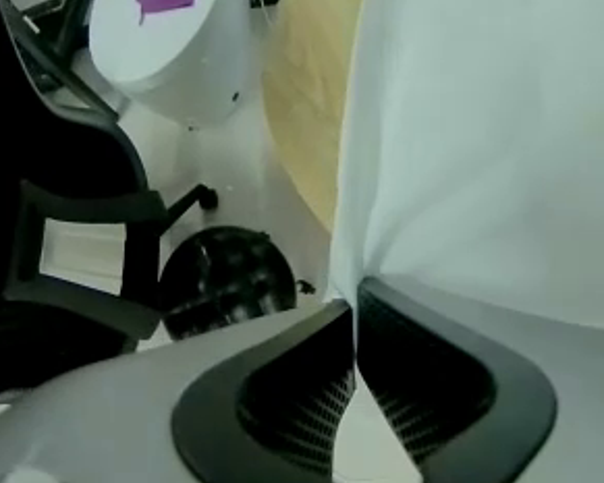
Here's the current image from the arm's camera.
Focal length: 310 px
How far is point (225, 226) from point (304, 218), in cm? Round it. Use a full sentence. Measured in 3D, the distance from point (225, 226) to point (304, 218) is 27 cm.
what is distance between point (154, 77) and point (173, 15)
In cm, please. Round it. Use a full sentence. A straight line from point (154, 77) to point (173, 15) would be 17 cm long.
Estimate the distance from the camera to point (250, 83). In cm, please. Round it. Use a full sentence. The z-distance from the camera to point (250, 83) is 104 cm.
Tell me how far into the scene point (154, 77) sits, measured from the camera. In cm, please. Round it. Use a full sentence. The camera's distance to point (154, 77) comes out to 62 cm.
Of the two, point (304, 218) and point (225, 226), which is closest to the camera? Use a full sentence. In the comparison between point (304, 218) and point (225, 226), the closer to the camera is point (225, 226).
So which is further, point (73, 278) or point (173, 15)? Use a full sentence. Out of point (73, 278) and point (173, 15), the one further from the camera is point (173, 15).
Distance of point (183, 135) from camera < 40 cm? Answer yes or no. no
